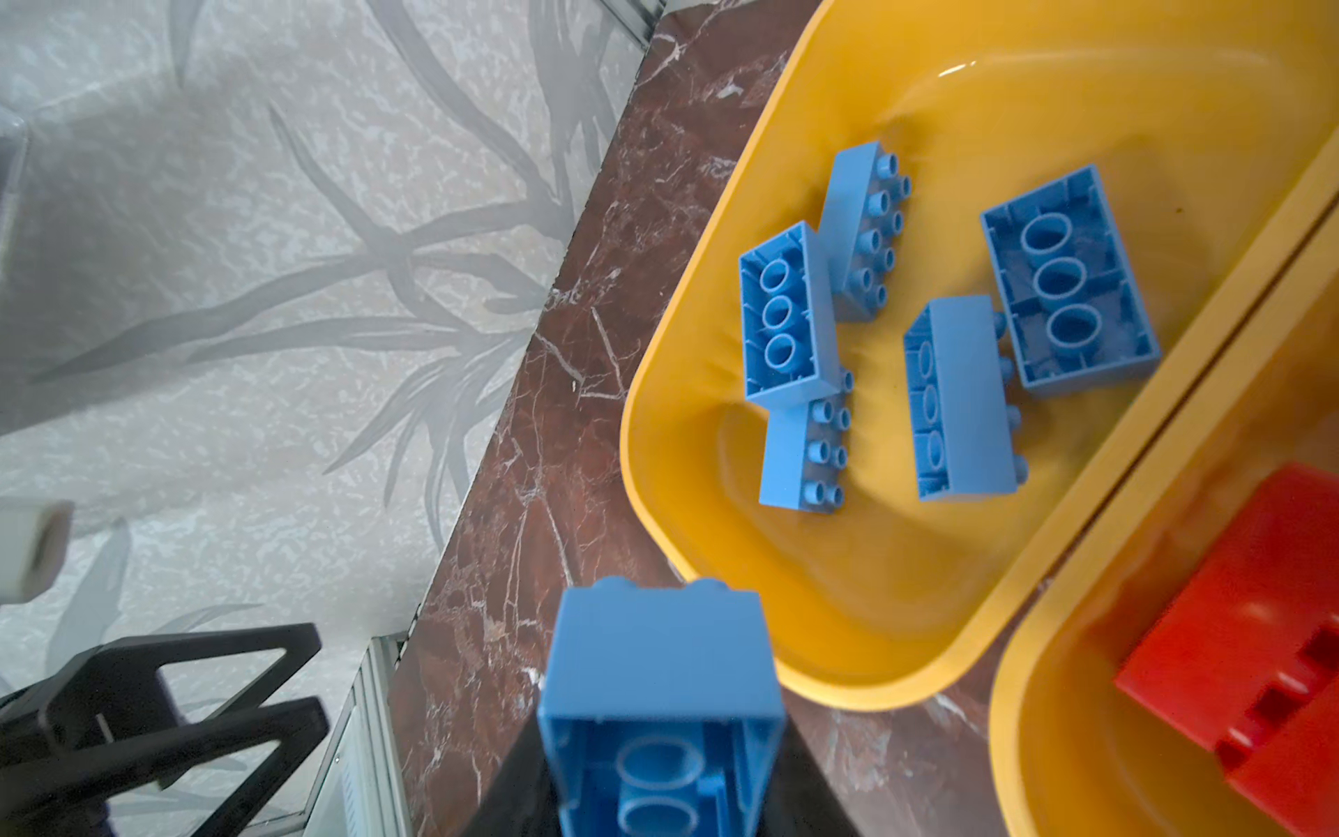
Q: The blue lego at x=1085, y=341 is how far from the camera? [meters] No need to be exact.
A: about 0.14 m
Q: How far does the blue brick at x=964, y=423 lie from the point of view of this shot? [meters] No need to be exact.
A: about 0.15 m
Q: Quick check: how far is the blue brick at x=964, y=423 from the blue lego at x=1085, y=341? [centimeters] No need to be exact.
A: about 4 cm
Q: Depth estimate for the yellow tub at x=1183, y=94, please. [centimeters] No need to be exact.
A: about 15 cm
